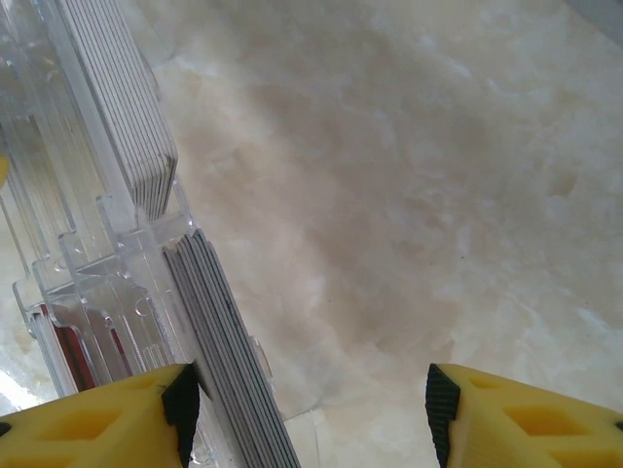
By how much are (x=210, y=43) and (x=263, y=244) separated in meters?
0.111

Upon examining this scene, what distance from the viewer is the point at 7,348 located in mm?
191

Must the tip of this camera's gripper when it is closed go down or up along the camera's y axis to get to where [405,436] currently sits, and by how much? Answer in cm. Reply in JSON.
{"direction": "down", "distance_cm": 6.7}

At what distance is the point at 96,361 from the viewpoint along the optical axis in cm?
15.0

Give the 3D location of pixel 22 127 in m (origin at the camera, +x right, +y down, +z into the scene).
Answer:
(-0.149, -0.057, 0.196)

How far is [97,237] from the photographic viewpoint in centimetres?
19.3

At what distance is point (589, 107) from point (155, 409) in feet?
0.824

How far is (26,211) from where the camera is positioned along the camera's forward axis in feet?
0.639

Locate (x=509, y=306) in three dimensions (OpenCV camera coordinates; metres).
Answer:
(0.105, 0.036, 0.202)

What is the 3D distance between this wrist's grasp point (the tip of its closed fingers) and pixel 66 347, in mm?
110

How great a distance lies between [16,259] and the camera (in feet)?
0.635

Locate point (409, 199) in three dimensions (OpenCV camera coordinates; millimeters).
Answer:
(52, -21, 203)

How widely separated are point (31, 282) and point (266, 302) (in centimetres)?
12.0

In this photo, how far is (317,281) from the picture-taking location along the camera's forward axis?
19.9 centimetres

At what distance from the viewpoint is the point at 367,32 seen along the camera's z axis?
8.12 inches

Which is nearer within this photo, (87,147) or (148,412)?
(148,412)

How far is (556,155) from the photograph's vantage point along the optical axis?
0.207 m

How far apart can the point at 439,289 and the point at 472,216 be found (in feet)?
0.139

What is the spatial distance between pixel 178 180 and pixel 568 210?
208 mm

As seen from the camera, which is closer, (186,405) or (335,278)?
(186,405)

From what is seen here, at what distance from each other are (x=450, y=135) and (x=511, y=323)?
0.105 metres

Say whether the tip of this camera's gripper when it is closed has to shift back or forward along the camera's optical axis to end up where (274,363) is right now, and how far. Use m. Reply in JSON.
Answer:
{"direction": "forward", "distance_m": 0.103}

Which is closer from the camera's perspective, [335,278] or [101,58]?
[101,58]

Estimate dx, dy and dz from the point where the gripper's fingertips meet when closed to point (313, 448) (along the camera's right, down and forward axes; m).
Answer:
(0.001, 0.072, 0.101)

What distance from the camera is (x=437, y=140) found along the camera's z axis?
20.5cm
